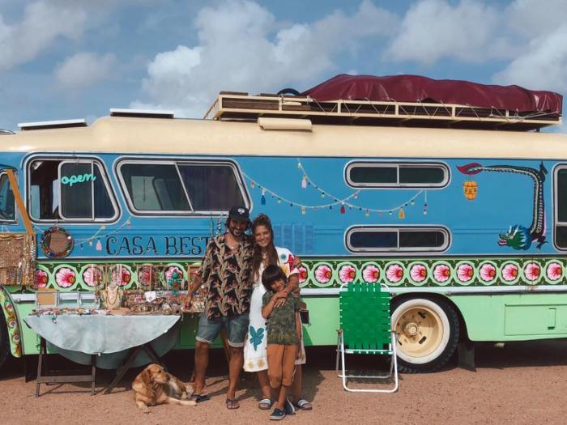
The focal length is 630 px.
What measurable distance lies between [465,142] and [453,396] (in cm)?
290

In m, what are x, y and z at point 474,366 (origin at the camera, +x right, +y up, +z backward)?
(2.25, -1.82, -7.61)

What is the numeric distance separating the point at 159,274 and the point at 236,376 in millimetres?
1442

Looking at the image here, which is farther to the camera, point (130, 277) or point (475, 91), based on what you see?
point (475, 91)

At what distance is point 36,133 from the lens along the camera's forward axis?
659cm

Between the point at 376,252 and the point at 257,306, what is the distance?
1.97m

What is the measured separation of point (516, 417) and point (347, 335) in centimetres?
184

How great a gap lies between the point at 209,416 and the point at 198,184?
2418 mm

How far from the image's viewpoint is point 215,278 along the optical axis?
5.78m

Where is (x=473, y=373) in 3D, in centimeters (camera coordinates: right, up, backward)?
(220, -187, -746)

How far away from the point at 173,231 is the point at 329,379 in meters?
2.38

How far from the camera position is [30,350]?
6438 mm

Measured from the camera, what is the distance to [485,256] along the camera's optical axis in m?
7.33

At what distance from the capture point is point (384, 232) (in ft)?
23.4

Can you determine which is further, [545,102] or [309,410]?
[545,102]

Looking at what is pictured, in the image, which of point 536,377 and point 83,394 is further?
point 536,377

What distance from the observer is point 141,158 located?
6.65m

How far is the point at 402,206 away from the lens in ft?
23.6

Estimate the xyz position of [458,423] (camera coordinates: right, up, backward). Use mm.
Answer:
(1522, -1840, -5587)

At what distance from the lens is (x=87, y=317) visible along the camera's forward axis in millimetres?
5989

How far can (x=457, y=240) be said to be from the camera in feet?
23.9
